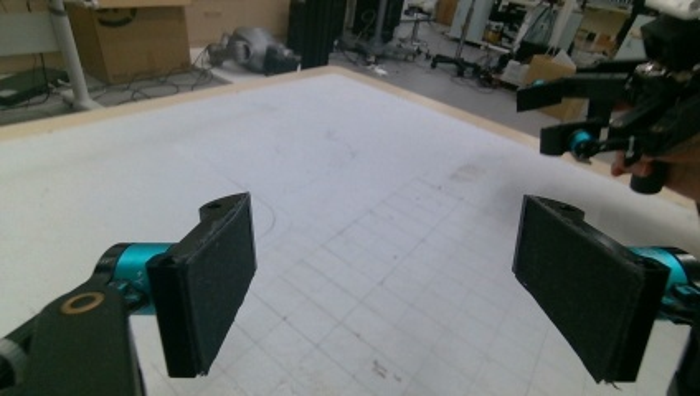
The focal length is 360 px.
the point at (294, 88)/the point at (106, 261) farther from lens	The point at (294, 88)
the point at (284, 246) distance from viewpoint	24 cm
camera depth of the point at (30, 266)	20 cm
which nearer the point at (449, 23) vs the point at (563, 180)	The point at (563, 180)
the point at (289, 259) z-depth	23 cm
